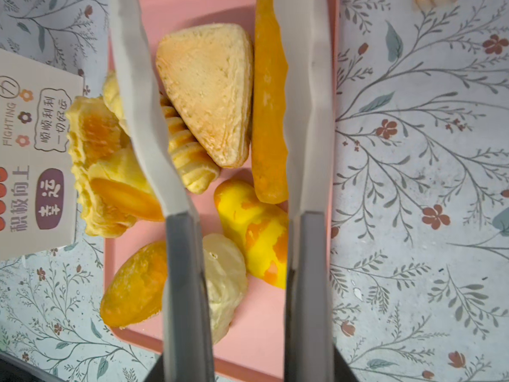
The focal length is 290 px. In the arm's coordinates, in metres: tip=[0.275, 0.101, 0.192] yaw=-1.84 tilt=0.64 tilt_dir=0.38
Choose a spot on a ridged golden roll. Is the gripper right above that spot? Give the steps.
Ridged golden roll: at (199, 171)
Where the gripper would land: (329, 246)
Error right in the image ~ -0.106 m
Error up in the image ~ 0.062 m
Image right, in the arm's axes = (cos(yaw), sin(yaw)) = (cos(-1.84), sin(-1.84)) = (-0.266, -0.964)
Image up, in the arm's axes = (-sin(yaw), cos(yaw)) = (0.964, -0.266)
Move = error right * image right + error up * image up = -0.106 * (-0.266, -0.964) + 0.062 * (0.964, -0.266) = (0.088, 0.086) m
Target = tip + move = (0.275, 0.101) + (0.088, 0.086) = (0.363, 0.187) m
Distance to move = sqrt(0.088**2 + 0.086**2) = 0.123 m
Lined up (within 0.02 m)? 0.123 >= 0.02, so no
